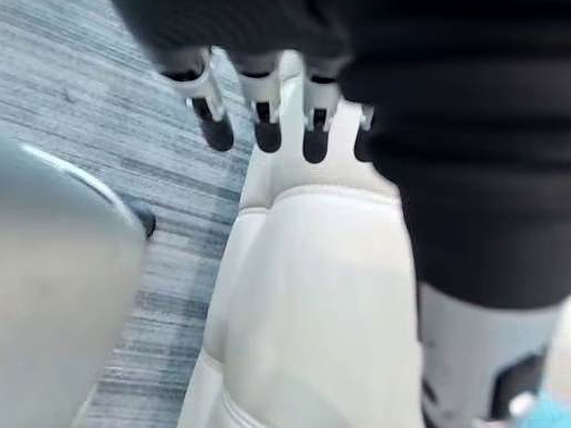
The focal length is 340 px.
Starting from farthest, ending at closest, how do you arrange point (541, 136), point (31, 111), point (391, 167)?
point (31, 111) → point (391, 167) → point (541, 136)

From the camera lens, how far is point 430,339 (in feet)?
0.22

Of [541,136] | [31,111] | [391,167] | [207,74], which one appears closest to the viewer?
[541,136]

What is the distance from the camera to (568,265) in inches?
2.07

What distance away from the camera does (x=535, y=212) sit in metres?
0.05

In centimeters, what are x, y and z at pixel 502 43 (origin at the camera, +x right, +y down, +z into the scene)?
(2.3, -1.8, 3.5)

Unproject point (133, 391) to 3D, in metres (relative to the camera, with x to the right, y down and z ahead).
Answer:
(-0.237, 0.280, 0.550)

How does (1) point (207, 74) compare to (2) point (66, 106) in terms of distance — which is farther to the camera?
(2) point (66, 106)

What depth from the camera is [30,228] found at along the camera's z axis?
0.569 ft

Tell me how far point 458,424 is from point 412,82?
72 millimetres

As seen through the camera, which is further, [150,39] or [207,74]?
[207,74]

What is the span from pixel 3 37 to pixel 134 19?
2.061ft

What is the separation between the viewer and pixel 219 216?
60.8cm

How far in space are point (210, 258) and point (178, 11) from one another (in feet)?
1.84

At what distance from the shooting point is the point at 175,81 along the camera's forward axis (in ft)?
0.34

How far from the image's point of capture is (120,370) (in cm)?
54.9

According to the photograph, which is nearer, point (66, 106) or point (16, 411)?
point (16, 411)

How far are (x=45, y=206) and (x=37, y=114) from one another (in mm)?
495

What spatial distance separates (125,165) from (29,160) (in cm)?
45.1

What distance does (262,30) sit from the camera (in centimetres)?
6.3

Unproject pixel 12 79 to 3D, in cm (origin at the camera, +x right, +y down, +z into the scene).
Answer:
(-39.3, -19.4, 51.9)

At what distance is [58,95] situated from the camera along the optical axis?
535 millimetres
